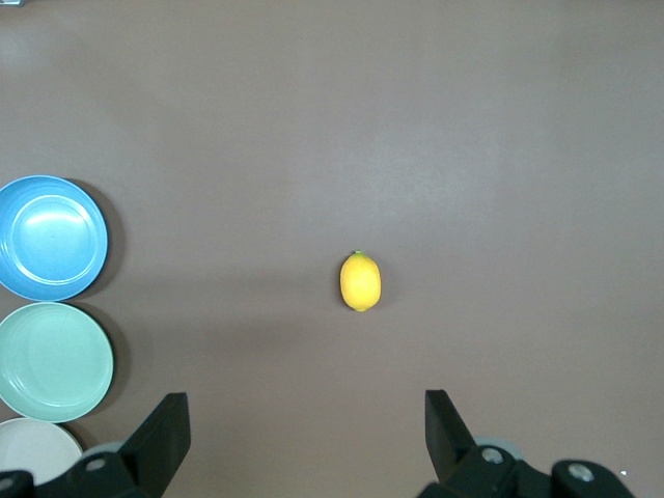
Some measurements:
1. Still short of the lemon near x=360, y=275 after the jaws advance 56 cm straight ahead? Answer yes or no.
no
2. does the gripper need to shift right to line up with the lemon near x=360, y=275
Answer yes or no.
yes
